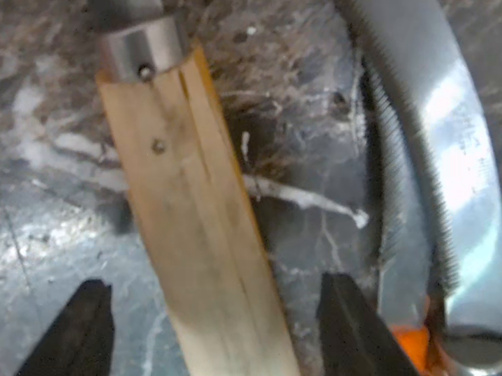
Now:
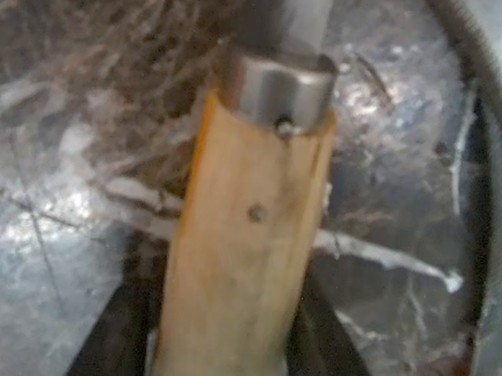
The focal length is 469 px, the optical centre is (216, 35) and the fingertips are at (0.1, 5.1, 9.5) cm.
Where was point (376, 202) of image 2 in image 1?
[288, 148]
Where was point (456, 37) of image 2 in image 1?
[338, 1]
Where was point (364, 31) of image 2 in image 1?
out of view
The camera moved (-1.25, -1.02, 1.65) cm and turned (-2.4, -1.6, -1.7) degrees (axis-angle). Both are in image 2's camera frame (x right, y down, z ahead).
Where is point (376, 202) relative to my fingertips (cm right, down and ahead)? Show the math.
Match in image 1: (288, 148)
Lens distortion: small
With the camera's turn undone = (288, 148) rotated by (2.4, 1.6, 1.7) degrees = (298, 130)
Parallax in x = 298 - 376 = -78 px
Pixels from centre = 298 - 216 = 82 px
Depth = (focal length · move right - pixels from centre · move ahead) / parallax = (469 · (-1.25) - 82 · 1.65) / (-78) = (-586.25 - 135.3) / (-78) = -721.55 / (-78) = 9.3 cm
Right of the camera ≈ 3.1 cm
Down from the camera ≈ 3.1 cm
Offset = (right, down, depth) - fingertips = (3.1, 3.1, 9.3) - (0.1, 5.1, 9.5) = (3.0, -2.0, -0.2) cm
Between the fingers? no
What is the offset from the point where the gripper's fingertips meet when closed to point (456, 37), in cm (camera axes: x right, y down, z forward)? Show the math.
Match in image 1: (338, 1)
Lens distortion: small
With the camera's turn undone = (338, 1) rotated by (2.4, 1.6, 1.7) degrees = (354, -15)
Parallax in x = 354 - 456 = -102 px
Pixels from centre = 354 - 216 = 138 px
Depth = (focal length · move right - pixels from centre · move ahead) / parallax = (469 · (-1.25) - 138 · 1.65) / (-102) = (-586.25 - 227.7) / (-102) = -813.95 / (-102) = 8.0 cm
Right of the camera = (x - centre x) · depth / focal length = (456 - 216) · 8.0 / 469 = 4.1 cm
Down from the camera = (y - centre y) · depth / focal length = (37 - 35) · 8.0 / 469 = 0.0 cm
Offset = (right, down, depth) - fingertips = (4.1, 0.0, 8.0) - (0.1, 5.1, 9.5) = (4.0, -5.1, -1.5) cm
Between the fingers? no
